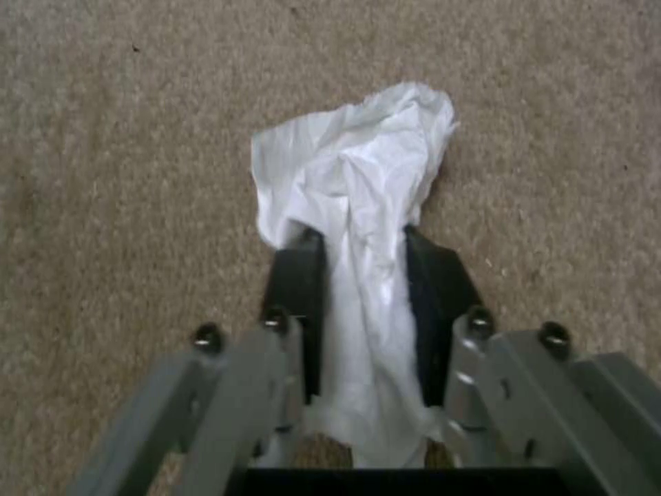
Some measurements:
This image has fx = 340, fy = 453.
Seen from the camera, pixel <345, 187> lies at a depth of one hundred fifteen millimetres.
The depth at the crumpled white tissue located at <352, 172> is one hundred fourteen millimetres.
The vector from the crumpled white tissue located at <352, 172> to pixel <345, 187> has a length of four millimetres.
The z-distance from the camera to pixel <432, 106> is one hundred twenty-one millimetres.
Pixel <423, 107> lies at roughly one hundred twenty-one millimetres from the camera.
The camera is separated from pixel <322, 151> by one hundred twenty millimetres.
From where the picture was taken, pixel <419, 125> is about one hundred eighteen millimetres away.
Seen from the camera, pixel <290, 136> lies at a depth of one hundred twenty-one millimetres.
